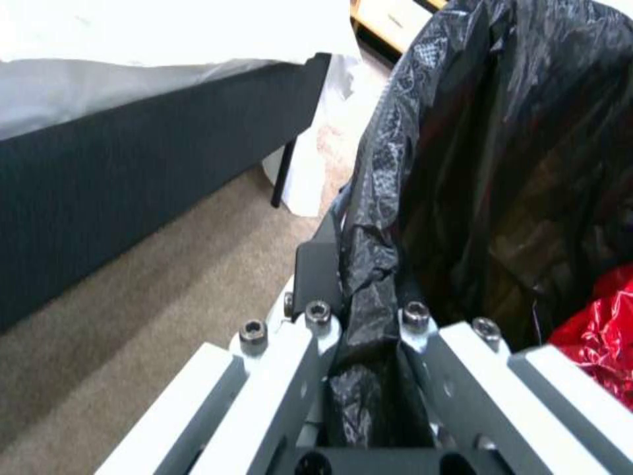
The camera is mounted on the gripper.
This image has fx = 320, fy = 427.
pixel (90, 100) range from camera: 31.4 centimetres
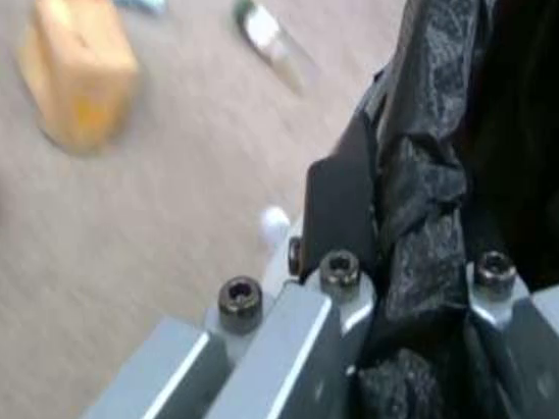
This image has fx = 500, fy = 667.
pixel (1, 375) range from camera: 44.9 centimetres
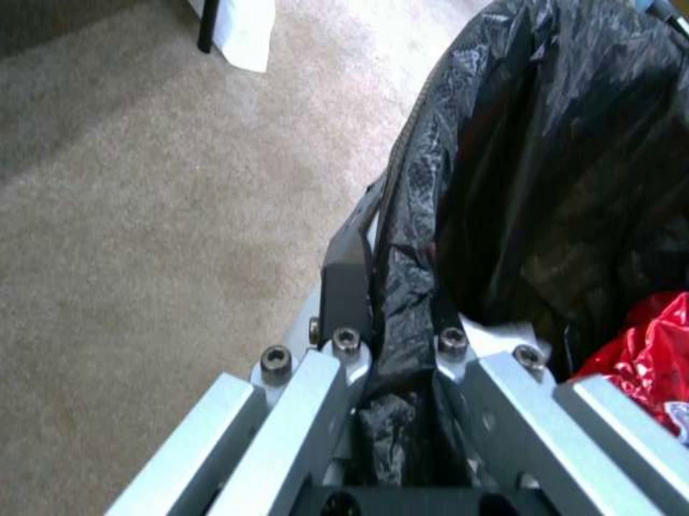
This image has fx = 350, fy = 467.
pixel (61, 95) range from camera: 50.8 centimetres
